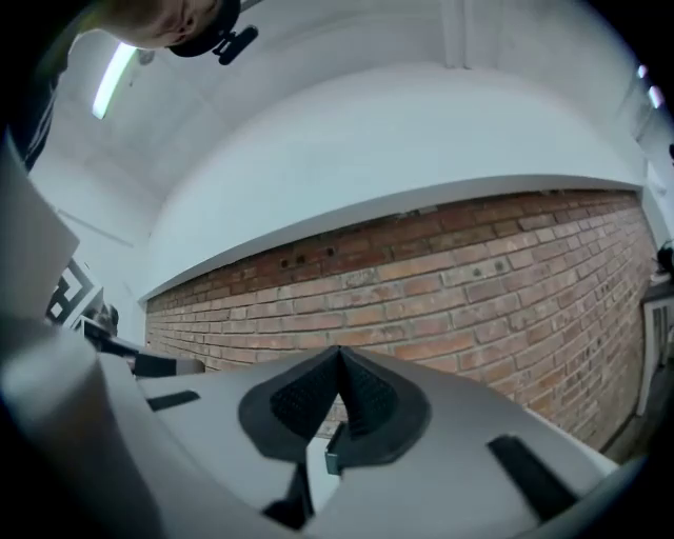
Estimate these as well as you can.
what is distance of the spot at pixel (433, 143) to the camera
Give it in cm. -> 38.3
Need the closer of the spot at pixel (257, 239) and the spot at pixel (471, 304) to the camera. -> spot at pixel (471, 304)
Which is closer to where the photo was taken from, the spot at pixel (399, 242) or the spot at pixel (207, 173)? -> spot at pixel (399, 242)
